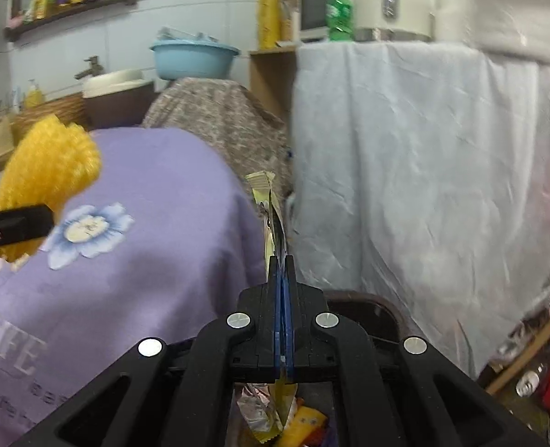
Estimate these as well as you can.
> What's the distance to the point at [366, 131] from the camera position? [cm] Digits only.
47.3
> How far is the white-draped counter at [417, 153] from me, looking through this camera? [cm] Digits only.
37.1
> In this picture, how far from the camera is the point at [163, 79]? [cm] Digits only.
89.0
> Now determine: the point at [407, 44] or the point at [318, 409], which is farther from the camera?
point at [318, 409]
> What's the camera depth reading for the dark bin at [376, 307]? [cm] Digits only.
40.0
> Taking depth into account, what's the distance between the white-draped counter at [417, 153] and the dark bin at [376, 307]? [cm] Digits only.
23.9
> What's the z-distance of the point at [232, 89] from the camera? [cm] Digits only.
86.0
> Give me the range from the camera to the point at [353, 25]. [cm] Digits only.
48.6
